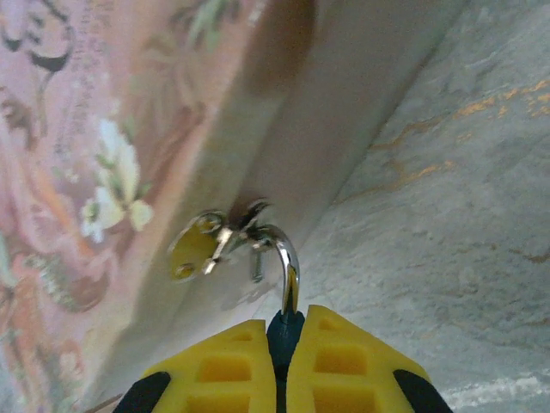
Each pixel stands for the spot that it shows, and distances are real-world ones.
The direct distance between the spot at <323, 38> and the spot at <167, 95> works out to 3cm.
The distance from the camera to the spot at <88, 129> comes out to 9cm.
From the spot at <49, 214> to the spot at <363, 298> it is 12cm.
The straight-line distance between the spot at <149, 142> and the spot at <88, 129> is 3cm.
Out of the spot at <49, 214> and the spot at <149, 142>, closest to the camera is the spot at <149, 142>.
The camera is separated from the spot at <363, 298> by 14cm.
